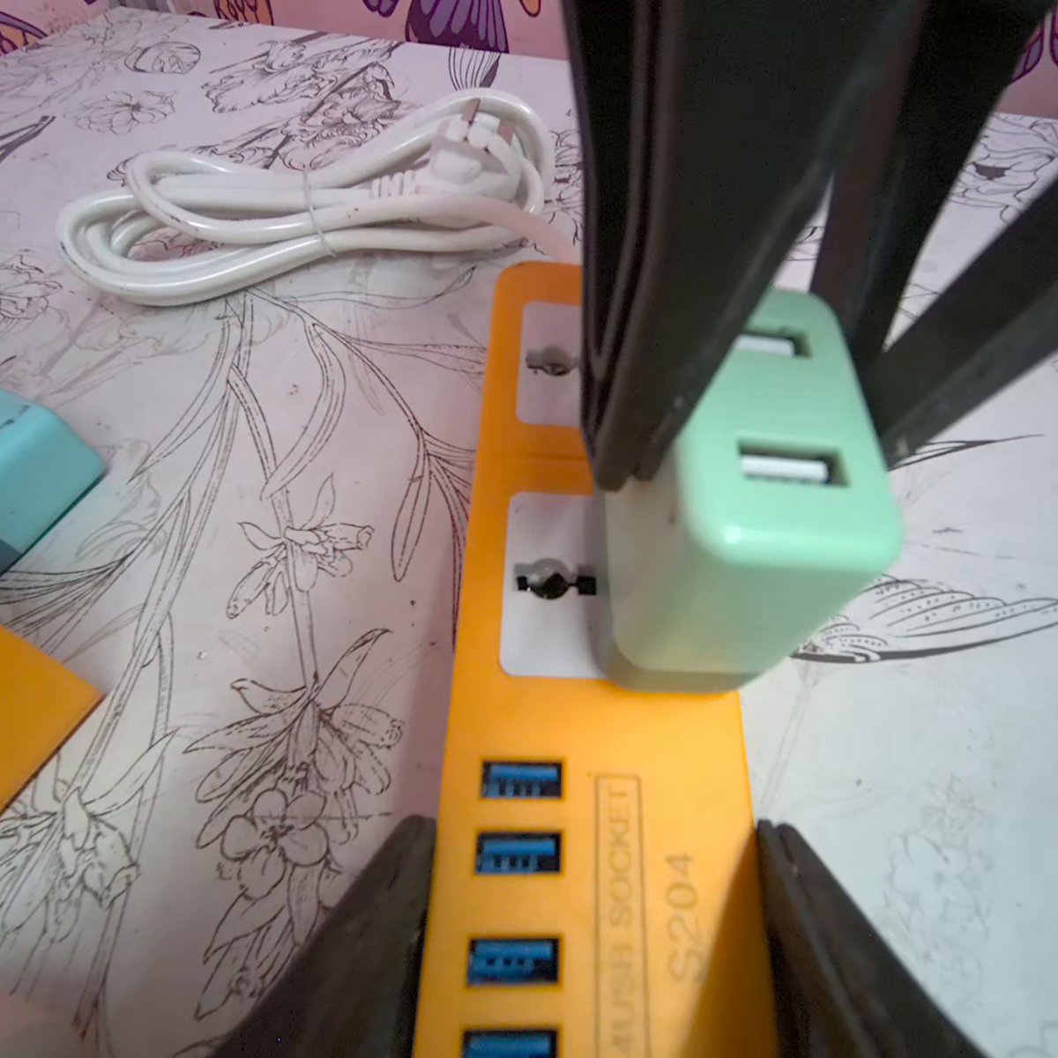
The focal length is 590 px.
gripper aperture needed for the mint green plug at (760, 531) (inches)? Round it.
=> 1
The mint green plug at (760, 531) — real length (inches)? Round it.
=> 2
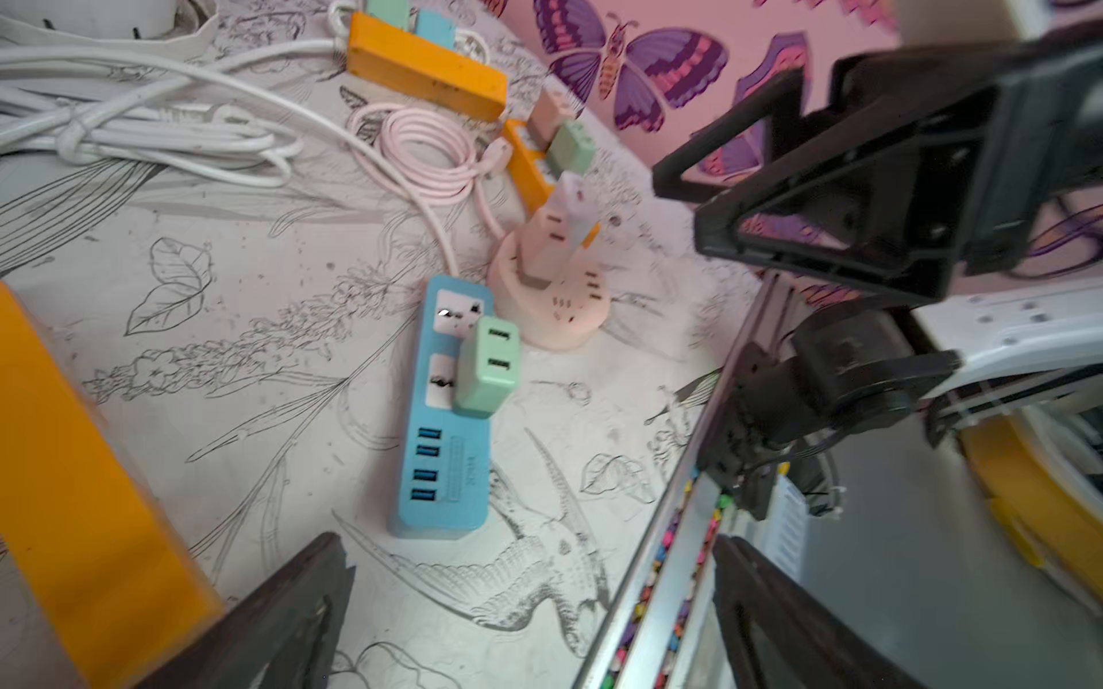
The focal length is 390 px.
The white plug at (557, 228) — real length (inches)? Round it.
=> 3
